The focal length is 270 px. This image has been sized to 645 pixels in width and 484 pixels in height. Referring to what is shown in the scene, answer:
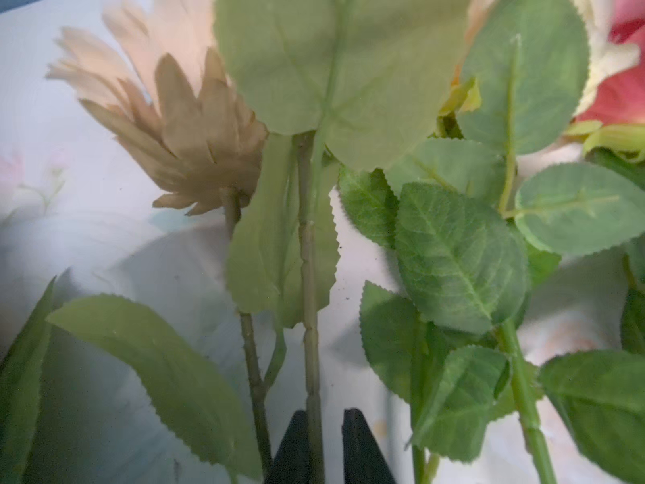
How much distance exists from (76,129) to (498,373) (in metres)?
0.224

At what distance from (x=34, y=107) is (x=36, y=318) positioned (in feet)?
0.372

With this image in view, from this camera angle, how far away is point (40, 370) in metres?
0.096

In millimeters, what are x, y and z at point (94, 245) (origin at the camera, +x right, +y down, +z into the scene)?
(-109, 2, 131)

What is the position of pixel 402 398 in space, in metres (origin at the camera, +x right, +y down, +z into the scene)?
(0.032, 0.058, 0.104)

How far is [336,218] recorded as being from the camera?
129 mm

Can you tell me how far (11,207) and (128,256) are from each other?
0.070 m

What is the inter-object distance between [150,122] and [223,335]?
79 mm

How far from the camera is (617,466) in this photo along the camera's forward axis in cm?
7.0

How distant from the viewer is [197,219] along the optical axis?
133 millimetres

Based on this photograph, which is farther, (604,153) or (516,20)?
(604,153)

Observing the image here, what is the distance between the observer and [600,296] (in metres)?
0.113

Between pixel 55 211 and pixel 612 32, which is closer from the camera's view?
pixel 612 32

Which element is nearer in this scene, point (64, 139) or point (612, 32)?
point (612, 32)

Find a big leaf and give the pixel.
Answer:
(325, 71)

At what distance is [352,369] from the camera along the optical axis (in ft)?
0.359

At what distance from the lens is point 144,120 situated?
0.280ft

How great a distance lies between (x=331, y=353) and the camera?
11.2 cm
